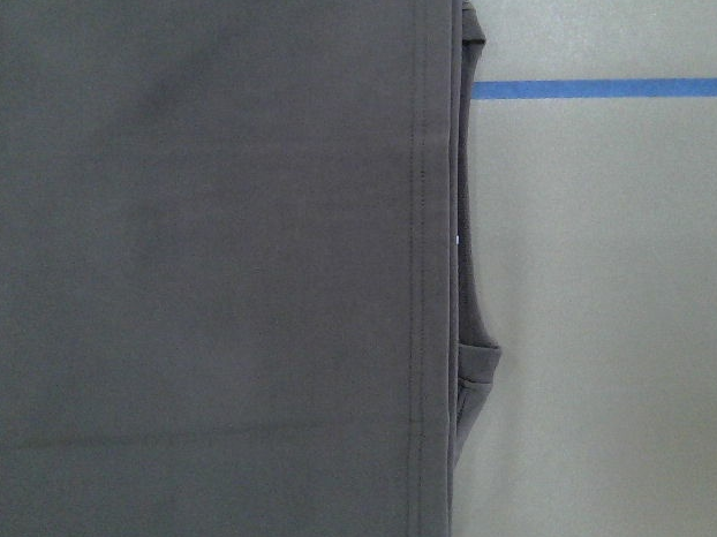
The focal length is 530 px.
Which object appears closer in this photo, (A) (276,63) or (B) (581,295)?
(B) (581,295)

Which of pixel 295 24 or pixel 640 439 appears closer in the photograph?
pixel 640 439

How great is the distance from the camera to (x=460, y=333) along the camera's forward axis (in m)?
0.28

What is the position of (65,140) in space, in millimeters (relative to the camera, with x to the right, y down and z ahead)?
(-171, -75, 310)

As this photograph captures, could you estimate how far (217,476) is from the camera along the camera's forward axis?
0.29 meters

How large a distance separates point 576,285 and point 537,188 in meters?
0.06

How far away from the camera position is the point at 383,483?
0.911 ft

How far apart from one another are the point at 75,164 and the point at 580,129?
0.28m

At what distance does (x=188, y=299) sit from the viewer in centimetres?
29.7

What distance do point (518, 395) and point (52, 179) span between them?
11.33 inches

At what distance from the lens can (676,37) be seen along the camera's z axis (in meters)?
0.28

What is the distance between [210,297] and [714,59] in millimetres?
300

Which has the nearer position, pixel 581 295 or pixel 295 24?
pixel 581 295

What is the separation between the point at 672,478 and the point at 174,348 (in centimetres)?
26.9

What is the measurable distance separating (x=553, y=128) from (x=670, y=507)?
0.669 feet

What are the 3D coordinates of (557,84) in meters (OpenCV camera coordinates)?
(0.108, -0.100, 0.287)

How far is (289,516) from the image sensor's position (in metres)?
0.28

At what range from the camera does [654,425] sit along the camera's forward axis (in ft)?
0.89

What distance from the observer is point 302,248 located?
0.29m

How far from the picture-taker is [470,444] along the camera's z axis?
27.9 centimetres

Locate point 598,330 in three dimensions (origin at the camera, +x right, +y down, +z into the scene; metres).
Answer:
(0.125, 0.032, 0.277)
